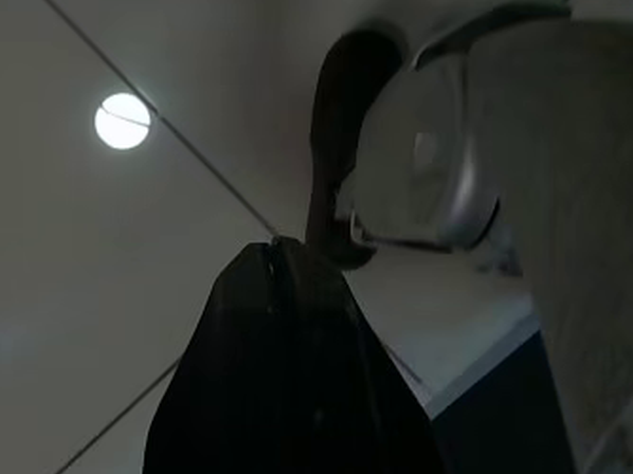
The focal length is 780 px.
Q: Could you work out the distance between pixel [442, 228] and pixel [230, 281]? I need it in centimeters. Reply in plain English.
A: ~19.4 centimeters
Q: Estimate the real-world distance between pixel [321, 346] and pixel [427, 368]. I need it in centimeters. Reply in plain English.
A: Straight line: 62.8 centimeters.
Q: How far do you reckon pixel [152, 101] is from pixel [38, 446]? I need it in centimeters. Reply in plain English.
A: It comes to 31.8 centimeters.
